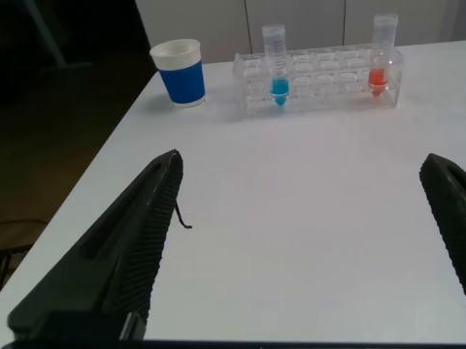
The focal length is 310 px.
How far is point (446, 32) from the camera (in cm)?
105.0
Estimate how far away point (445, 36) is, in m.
1.06
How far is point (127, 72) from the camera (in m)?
2.67
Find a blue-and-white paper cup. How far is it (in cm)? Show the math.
Position in the image: (183, 92)
Opposite edges: (173, 40), (181, 107)
Size in the image = sqrt((181 - 173)**2 + (107 - 40)**2) = 67 px
Real size ~ 10.9 cm
Depth = focal length * real size / size in the image = 310 * 10.9 / 67 = 50.4 cm
